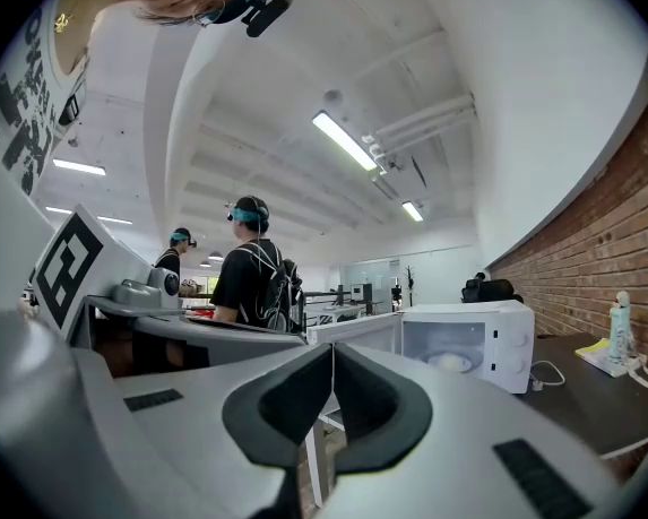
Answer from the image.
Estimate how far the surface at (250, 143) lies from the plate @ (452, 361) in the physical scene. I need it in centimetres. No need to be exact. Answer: 340 centimetres
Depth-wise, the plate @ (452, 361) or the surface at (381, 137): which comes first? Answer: the plate @ (452, 361)
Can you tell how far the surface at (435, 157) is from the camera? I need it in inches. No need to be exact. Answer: 91 inches
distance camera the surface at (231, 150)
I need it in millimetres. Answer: 2553 millimetres
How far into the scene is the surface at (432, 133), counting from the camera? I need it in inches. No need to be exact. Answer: 58 inches
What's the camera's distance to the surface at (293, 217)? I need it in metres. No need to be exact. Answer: 5.04 metres
